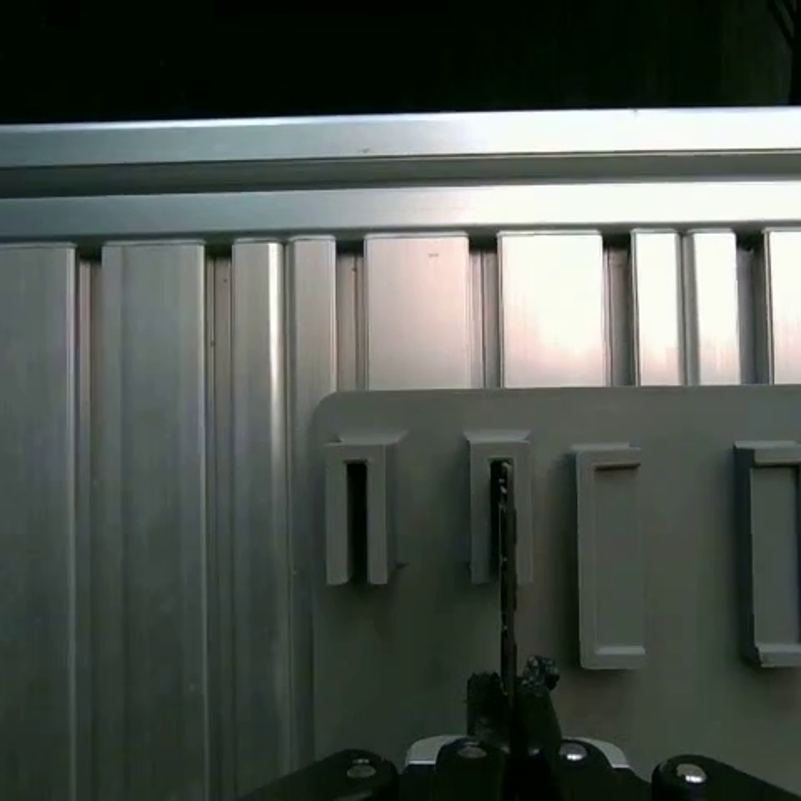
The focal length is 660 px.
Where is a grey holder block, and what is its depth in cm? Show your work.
Pixel: (778, 474)
Opposite edges: (777, 443), (782, 667)
Size in the image = sqrt((782 - 777)^2 + (667 - 443)^2) = 224 px
Real size ≈ 6.0 cm
Distance = focal length * real size / size in the image = 660 * 6.0 / 224 = 17.7 cm
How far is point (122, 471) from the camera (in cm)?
19.5
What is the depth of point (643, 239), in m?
0.197
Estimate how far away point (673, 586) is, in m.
0.186
